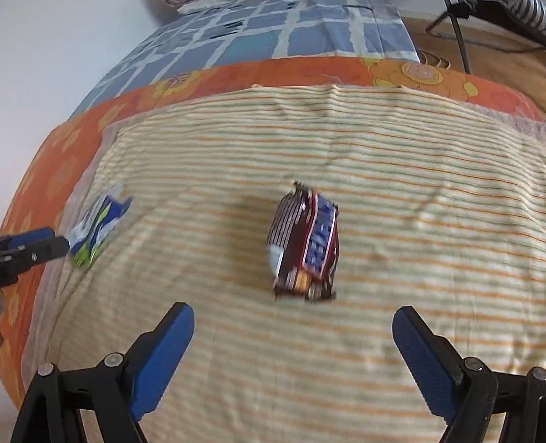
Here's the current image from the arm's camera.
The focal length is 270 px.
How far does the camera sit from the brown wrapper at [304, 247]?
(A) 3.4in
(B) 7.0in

B

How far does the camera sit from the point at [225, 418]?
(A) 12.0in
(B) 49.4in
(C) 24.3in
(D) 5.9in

D

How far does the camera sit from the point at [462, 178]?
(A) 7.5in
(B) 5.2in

A

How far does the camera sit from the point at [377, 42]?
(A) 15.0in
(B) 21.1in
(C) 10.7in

A

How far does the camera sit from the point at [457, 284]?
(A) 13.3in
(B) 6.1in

B

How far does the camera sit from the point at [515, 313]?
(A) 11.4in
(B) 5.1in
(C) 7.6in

B

